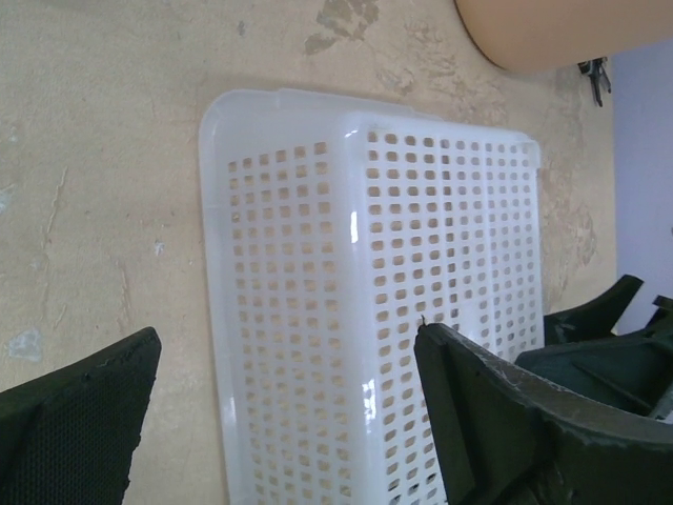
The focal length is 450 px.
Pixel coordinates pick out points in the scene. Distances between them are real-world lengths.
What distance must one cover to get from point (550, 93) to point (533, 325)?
0.36m

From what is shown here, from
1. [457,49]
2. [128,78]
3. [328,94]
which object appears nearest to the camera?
[128,78]

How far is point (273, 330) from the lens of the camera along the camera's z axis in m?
0.26

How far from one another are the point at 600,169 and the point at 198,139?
613 mm

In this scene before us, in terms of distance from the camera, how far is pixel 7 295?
0.22 meters

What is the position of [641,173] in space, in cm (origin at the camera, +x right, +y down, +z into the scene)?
(45.7, -11.9, 69.0)

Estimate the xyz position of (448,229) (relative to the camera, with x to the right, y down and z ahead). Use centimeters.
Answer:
(6.8, -1.4, 27.8)

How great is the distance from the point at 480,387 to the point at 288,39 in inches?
11.73

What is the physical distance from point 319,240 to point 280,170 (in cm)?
4.7

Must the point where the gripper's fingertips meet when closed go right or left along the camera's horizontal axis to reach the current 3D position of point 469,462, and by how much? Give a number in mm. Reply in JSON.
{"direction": "right", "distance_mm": 45}

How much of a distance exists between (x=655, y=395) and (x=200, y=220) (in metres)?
0.31

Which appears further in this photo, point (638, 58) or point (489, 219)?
point (638, 58)

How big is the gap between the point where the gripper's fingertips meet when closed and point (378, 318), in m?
0.10

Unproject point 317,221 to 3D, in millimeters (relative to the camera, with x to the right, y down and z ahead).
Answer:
(-10, -16, 234)

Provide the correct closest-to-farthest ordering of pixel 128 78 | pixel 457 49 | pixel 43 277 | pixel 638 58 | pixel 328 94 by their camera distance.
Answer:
pixel 43 277 → pixel 128 78 → pixel 328 94 → pixel 457 49 → pixel 638 58

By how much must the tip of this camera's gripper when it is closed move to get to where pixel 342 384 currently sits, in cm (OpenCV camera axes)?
(1.6, 4.2, 8.5)

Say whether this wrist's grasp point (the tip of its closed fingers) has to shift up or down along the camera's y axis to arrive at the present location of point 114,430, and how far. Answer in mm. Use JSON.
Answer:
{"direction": "down", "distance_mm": 18}

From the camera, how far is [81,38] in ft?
0.79

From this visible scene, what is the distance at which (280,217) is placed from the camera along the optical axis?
251 mm

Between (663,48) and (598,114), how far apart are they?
4.87 inches

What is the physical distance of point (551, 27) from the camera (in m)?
0.41

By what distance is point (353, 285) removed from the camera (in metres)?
0.22

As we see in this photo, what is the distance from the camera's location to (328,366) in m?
0.24

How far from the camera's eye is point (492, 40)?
45.0cm

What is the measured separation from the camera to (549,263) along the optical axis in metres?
0.57

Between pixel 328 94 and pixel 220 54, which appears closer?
pixel 220 54

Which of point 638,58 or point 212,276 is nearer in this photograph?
point 212,276
